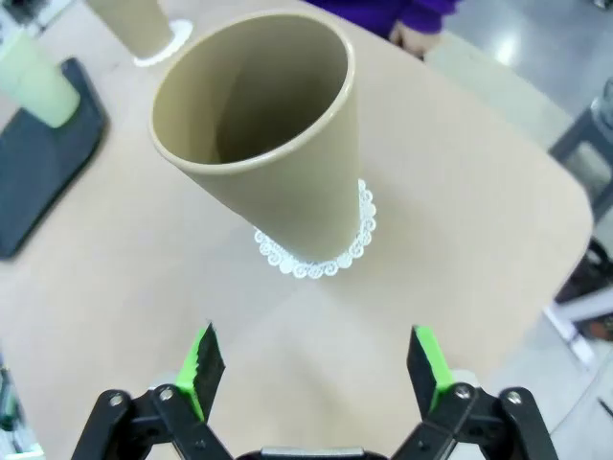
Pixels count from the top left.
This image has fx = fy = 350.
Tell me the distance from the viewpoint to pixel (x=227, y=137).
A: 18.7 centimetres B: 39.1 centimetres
A

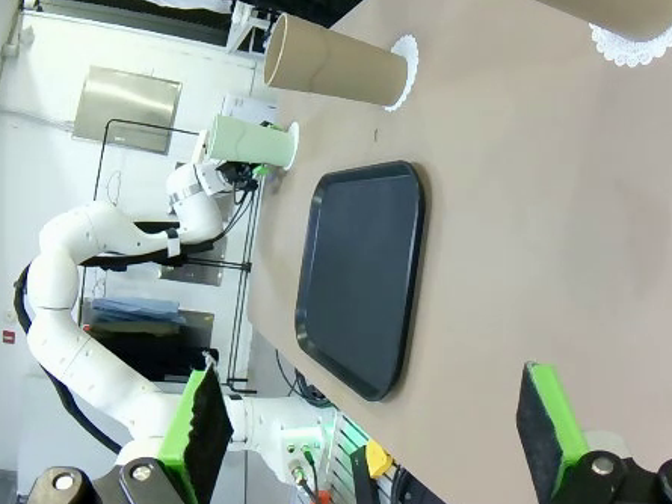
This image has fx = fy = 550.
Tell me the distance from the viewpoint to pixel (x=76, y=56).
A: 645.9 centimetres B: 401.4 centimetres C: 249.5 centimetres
B

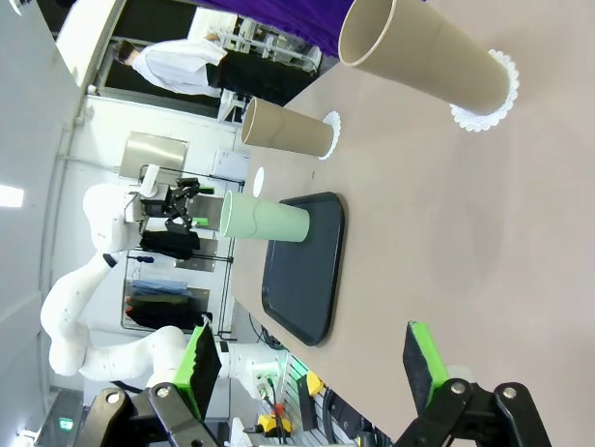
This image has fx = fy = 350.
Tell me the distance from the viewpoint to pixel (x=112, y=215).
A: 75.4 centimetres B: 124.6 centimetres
A

